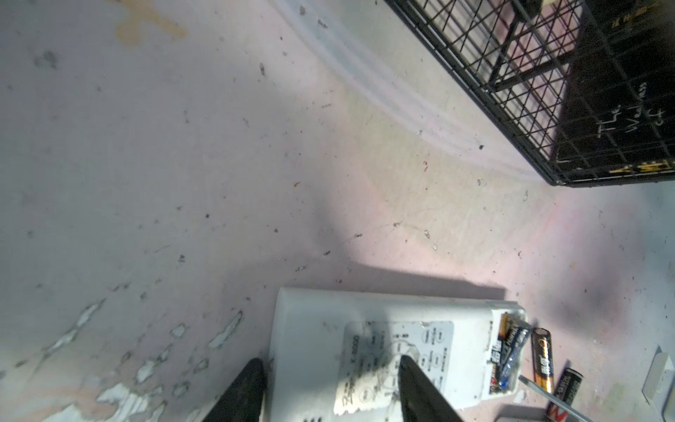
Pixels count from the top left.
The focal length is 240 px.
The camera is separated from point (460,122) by 5.3 inches.
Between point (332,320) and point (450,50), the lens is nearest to point (332,320).
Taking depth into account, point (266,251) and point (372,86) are 3.4 inches apart.
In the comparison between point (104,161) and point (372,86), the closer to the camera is point (104,161).
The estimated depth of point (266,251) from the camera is 3.8 inches.
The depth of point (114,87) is 3.0 inches.
